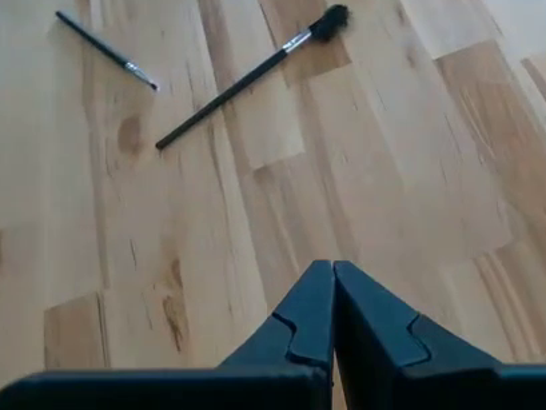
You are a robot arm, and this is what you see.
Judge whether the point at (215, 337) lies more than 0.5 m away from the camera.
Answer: Nope
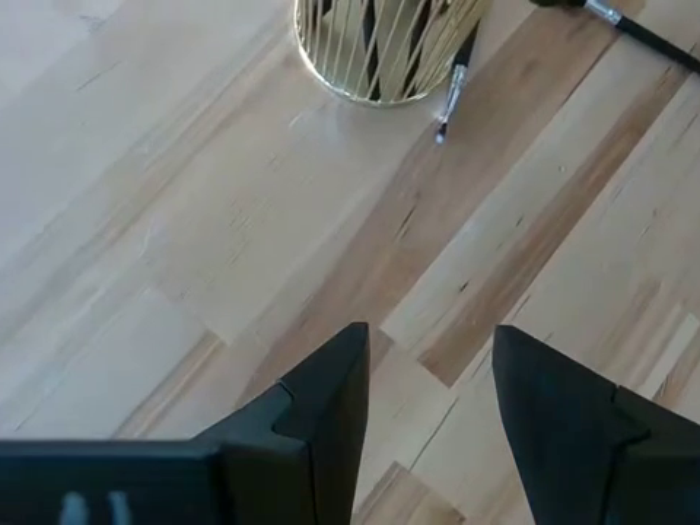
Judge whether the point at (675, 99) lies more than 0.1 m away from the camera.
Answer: Yep
